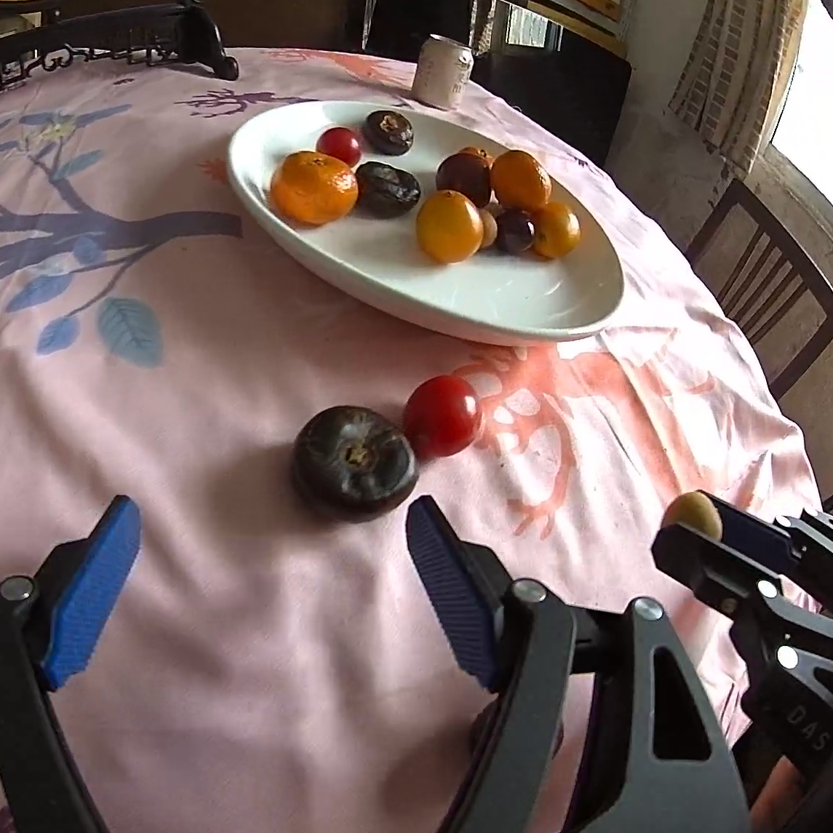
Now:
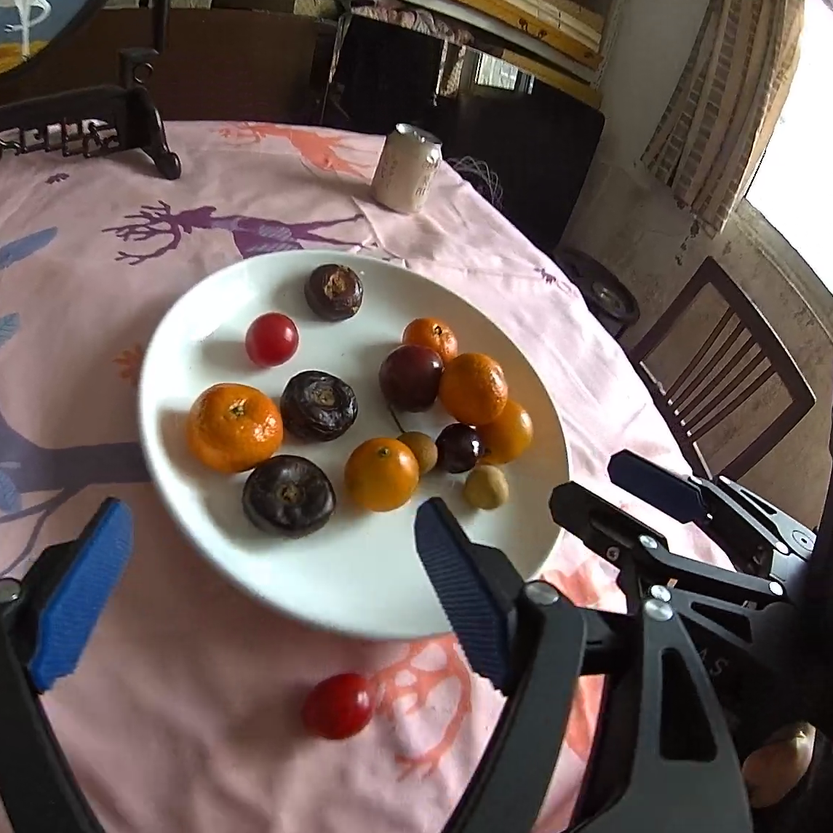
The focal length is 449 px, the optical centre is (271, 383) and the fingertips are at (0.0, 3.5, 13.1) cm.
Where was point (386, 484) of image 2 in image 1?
[456, 233]
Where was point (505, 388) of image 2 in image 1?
[550, 185]
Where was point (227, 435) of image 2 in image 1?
[309, 177]
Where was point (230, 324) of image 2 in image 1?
[299, 144]
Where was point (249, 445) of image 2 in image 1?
[329, 187]
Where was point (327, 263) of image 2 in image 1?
[380, 109]
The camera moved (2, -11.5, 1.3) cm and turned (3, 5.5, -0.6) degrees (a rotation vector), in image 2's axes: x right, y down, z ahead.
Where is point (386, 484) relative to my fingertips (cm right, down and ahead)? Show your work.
In image 1: (456, 233)
Lens distortion: too large to triangulate
Depth ≈ 19.8 cm
Right of the camera ≈ 5.3 cm
Down from the camera ≈ 4.7 cm
Offset = (right, down, depth) - fingertips = (5.3, 4.7, 19.8) - (0.0, 3.5, 13.1) = (5.3, 1.2, 6.7) cm
Would closing now pinch that exact spot? no
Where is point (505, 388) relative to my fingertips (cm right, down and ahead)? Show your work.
In image 1: (550, 185)
Lens distortion: too large to triangulate
Depth ≈ 22.4 cm
Right of the camera ≈ 13.0 cm
Down from the camera ≈ 0.3 cm
Offset = (right, down, depth) - fingertips = (13.0, 0.3, 22.4) - (0.0, 3.5, 13.1) = (13.0, -3.2, 9.3) cm
Would closing now pinch that exact spot? no
